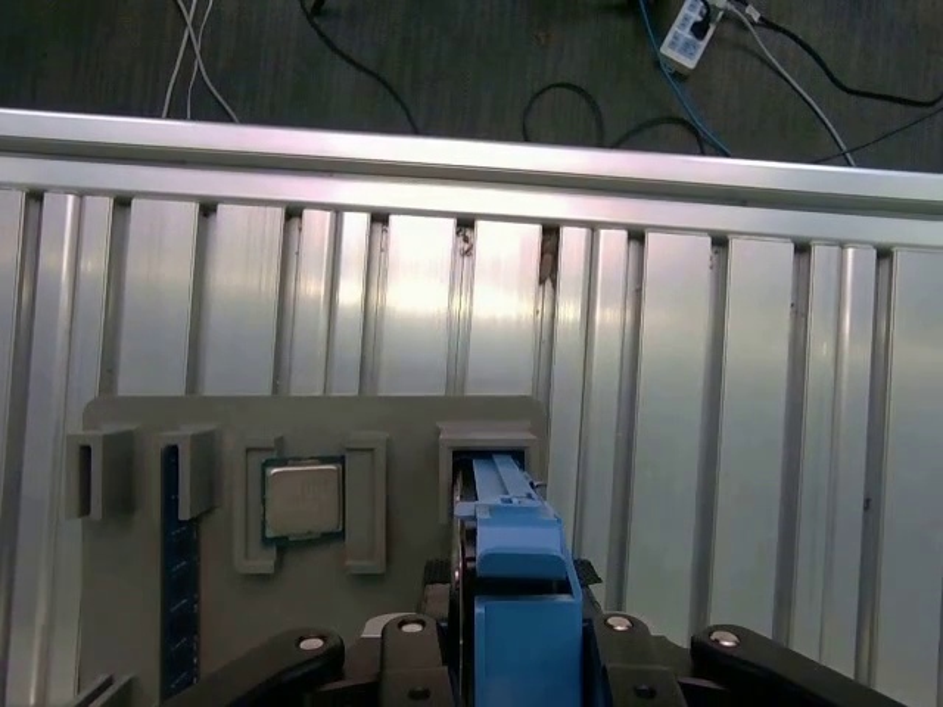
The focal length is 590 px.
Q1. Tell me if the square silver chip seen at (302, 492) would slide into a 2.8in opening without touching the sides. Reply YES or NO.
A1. YES

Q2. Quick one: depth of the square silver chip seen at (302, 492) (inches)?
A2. 9.9in

